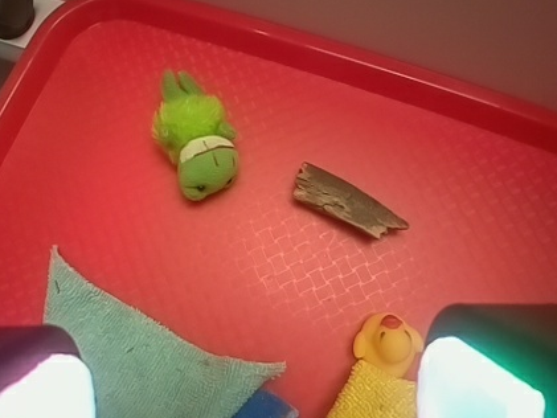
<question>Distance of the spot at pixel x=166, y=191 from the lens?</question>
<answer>Roughly 26.1 centimeters</answer>
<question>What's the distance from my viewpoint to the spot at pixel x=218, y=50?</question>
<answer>Roughly 28.5 centimeters</answer>
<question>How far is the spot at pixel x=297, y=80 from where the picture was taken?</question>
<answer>Roughly 28.1 centimeters</answer>
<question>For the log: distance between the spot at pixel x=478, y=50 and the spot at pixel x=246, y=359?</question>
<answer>Roughly 21.4 centimeters</answer>
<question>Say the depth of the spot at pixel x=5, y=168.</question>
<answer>Roughly 26.4 centimeters</answer>
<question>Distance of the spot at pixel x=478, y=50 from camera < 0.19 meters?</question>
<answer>No</answer>
